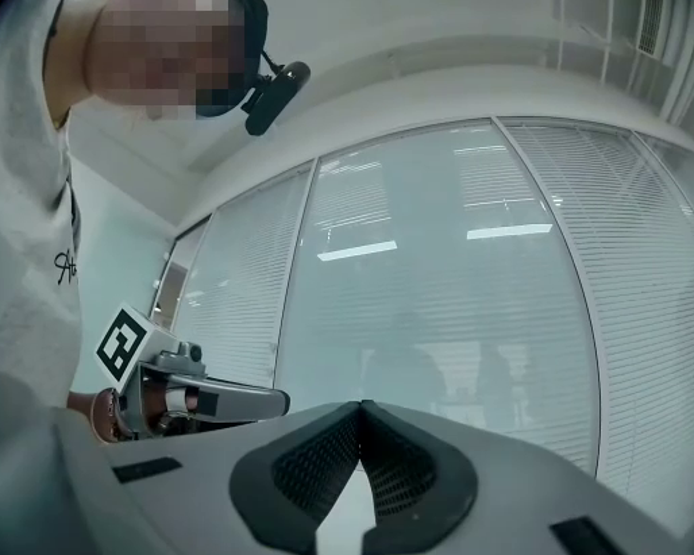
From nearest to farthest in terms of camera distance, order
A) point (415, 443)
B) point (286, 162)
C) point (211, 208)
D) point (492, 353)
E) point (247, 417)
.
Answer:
point (415, 443) < point (247, 417) < point (492, 353) < point (286, 162) < point (211, 208)

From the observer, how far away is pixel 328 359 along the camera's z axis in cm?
64.9

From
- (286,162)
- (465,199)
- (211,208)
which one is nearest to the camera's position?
(465,199)

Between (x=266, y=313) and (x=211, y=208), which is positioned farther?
(x=211, y=208)

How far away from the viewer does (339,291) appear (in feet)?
2.45

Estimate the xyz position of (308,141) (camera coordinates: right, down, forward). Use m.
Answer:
(-0.304, -1.058, 1.450)

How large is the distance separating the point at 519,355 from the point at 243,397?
632 mm

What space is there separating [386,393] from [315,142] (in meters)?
1.63

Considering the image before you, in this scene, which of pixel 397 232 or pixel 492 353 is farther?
pixel 397 232

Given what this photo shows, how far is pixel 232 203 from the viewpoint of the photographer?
1.56m

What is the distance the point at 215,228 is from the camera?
1.50 metres

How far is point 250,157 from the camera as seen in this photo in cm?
189.4

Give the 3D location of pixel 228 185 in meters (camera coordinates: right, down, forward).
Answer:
(-1.141, -0.904, 1.791)

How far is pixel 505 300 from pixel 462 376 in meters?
0.26

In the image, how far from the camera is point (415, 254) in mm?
684

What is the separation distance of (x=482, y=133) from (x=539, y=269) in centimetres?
79.8

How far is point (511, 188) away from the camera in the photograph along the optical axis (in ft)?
2.08

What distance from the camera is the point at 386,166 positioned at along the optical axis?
94.9 centimetres

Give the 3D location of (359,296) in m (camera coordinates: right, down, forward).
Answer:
(0.044, 0.065, 0.703)

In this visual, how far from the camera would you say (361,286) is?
0.72 meters

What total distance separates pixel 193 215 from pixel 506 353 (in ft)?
9.04

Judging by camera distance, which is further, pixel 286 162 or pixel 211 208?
pixel 211 208

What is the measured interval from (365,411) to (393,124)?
1462mm
